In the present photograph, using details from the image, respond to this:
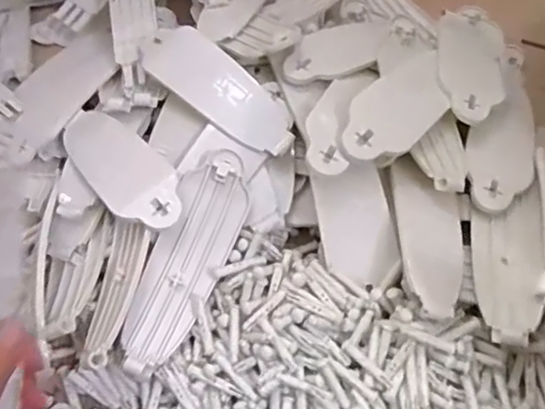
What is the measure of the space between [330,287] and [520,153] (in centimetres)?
18.4

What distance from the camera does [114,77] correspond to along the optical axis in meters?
0.52

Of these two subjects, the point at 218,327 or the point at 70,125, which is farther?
the point at 70,125

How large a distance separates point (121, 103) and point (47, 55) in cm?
17.1

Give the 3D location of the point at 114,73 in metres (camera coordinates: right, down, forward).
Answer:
(-0.140, -0.116, 0.518)

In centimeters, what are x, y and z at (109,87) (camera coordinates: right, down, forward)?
(-14.2, -10.2, 51.0)

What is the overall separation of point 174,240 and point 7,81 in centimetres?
27.9

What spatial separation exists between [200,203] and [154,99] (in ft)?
0.37

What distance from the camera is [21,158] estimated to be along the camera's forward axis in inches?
19.14

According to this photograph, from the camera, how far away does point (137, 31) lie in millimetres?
505

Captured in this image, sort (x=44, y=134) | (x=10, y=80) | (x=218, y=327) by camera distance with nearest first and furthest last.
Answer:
(x=218, y=327)
(x=44, y=134)
(x=10, y=80)

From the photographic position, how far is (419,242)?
0.40 metres

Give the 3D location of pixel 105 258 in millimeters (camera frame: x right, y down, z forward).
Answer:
(-123, 40, 433)

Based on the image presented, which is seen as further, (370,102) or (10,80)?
(10,80)

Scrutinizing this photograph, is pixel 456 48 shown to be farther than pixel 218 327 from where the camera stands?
Yes

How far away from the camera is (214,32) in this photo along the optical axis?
1.662ft

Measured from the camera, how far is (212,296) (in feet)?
1.34

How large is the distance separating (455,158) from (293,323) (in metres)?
0.17

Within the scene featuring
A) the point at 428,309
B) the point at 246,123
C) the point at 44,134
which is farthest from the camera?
the point at 44,134

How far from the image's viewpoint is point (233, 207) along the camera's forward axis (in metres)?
0.42

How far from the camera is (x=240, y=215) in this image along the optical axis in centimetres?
41.8

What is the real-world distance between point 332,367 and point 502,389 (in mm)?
115

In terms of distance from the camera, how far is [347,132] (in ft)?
1.32
